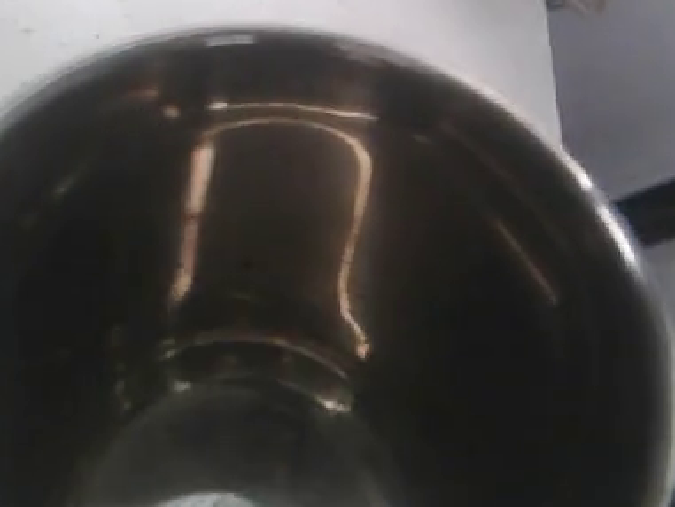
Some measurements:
In this image, the depth of the surface at (x=564, y=61) is roughly 4.8 feet.
Relative to the camera, the surface at (x=594, y=80) sits at a depth of 4.6 feet.
Measured in 3D, the distance from the surface at (x=511, y=36) to the surface at (x=62, y=39) is 1.8 feet.
Looking through the camera, the surface at (x=587, y=80) is about 4.6 feet away.
Checking the surface at (x=511, y=36) against the surface at (x=62, y=39), the one with less depth is the surface at (x=62, y=39).
Looking through the camera, the surface at (x=2, y=29) is about 1.1 feet away.
The surface at (x=649, y=197) lies at roughly 4.1 feet from the camera.
distance from the surface at (x=594, y=80) to the surface at (x=564, y=61) is roughly 0.3 feet
